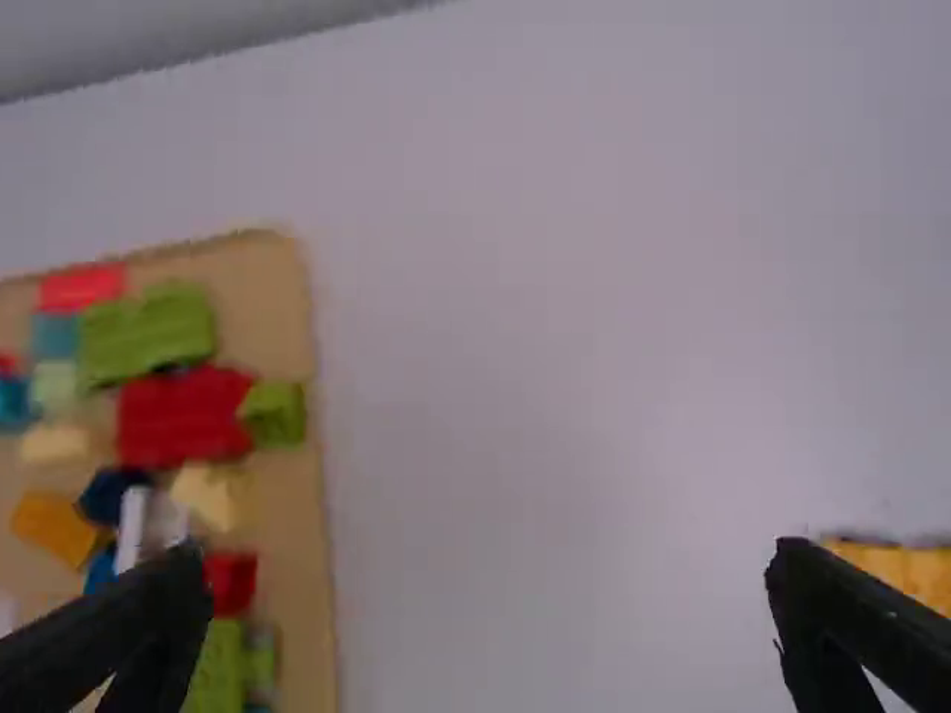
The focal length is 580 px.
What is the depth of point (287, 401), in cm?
36.6
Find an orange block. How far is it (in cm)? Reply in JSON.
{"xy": [45, 520], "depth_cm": 37.9}
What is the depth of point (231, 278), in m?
0.409
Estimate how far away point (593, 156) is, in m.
0.381
